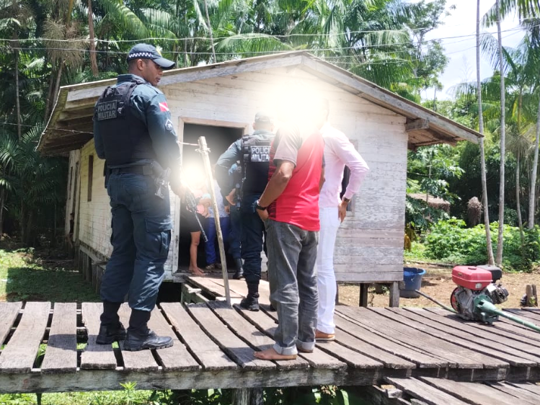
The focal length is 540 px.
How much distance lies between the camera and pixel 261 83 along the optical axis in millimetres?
8843

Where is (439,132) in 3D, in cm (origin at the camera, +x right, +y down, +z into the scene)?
(299, -123, 966)

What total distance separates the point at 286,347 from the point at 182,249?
7.63 metres

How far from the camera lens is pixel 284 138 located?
363cm

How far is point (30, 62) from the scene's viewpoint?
84.2 ft

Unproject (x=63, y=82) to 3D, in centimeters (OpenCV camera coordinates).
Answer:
(-835, -484, 2185)

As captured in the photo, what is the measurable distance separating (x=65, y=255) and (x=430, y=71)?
96.2 feet

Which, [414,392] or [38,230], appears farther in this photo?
[38,230]

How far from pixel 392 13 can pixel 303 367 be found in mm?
21629

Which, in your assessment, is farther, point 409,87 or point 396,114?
point 409,87

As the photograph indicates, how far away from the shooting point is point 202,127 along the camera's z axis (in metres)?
11.8

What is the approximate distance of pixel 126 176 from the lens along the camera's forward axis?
148 inches

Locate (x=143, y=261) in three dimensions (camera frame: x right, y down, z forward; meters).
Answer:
(-0.88, 0.41, 3.76)

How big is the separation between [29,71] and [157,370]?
26167mm

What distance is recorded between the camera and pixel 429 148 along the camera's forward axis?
20.2m

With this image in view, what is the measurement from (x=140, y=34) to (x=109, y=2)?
154 centimetres

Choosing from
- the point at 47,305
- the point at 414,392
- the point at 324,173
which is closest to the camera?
the point at 414,392

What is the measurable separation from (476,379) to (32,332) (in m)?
3.37

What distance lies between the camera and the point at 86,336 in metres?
4.35

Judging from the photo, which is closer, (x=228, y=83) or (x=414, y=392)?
(x=414, y=392)

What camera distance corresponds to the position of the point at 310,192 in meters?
3.80

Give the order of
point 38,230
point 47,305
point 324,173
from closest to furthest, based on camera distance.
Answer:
1. point 324,173
2. point 47,305
3. point 38,230

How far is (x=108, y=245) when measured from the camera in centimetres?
949
